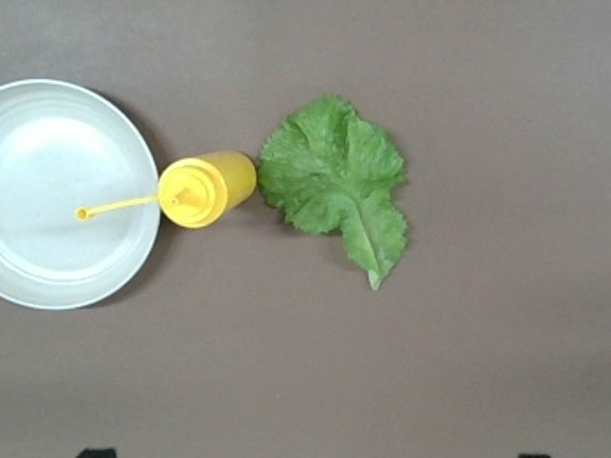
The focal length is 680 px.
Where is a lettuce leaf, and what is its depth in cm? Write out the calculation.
Pixel: (330, 171)
Edge pixels: (277, 130), (406, 231)
Size in pixels = √((406 − 277)² + (231 − 130)²) = 164 px
Physical size ≈ 14.1 cm
Distance from the camera = focal length × physical size ÷ size in pixels = 680 × 14.1 ÷ 164 = 58.5 cm
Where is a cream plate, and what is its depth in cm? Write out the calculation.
Pixel: (37, 148)
Edge pixels: (45, 79), (45, 307)
Size in pixels = 307 − 79 = 228 px
Physical size ≈ 19.8 cm
Distance from the camera = focal length × physical size ÷ size in pixels = 680 × 19.8 ÷ 228 = 59.1 cm
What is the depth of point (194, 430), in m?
0.63
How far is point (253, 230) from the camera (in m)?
0.61
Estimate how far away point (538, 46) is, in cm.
58.3
